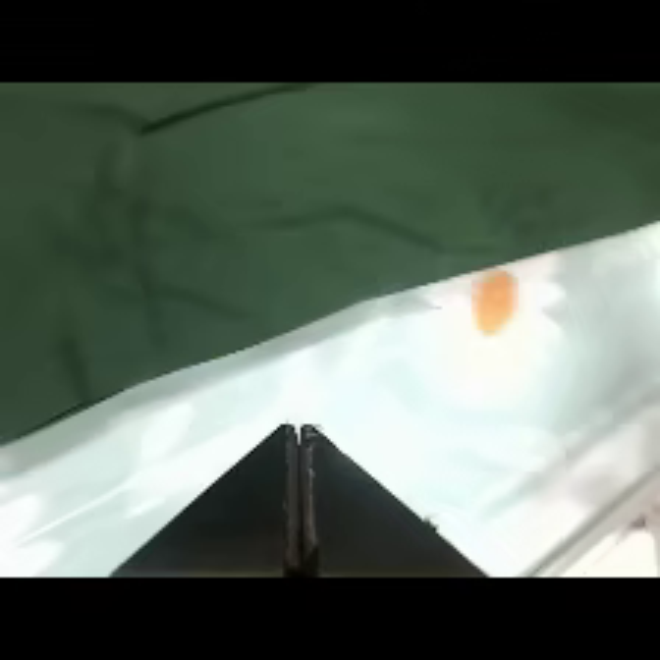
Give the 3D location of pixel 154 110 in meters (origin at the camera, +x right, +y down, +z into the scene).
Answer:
(-0.059, -0.090, 0.275)

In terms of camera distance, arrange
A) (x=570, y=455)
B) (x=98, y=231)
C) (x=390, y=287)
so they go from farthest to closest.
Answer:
1. (x=570, y=455)
2. (x=390, y=287)
3. (x=98, y=231)

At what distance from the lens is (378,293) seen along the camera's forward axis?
0.352m

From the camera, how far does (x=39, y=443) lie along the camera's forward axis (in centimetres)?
26.6

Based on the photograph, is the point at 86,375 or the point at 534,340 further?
the point at 534,340

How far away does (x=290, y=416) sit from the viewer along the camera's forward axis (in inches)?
13.03

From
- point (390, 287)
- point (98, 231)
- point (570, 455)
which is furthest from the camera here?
point (570, 455)

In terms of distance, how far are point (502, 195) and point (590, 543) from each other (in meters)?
0.257

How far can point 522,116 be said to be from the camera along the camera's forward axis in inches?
15.70

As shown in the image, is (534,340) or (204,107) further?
(534,340)

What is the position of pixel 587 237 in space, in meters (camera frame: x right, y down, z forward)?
(0.176, -0.066, 0.444)

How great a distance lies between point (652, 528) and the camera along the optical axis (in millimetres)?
536

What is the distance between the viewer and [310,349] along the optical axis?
333 millimetres

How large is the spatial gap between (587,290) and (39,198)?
339 mm

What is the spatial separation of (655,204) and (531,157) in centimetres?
13.6

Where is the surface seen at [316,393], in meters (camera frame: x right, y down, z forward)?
(0.005, 0.025, 0.338)

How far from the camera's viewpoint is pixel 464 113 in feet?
1.219

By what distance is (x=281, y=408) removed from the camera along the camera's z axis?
1.074ft

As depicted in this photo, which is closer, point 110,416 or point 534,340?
point 110,416

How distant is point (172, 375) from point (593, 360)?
299 millimetres

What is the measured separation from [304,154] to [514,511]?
25.9 cm

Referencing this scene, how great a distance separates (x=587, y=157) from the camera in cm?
43.7

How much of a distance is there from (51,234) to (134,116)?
5.6cm
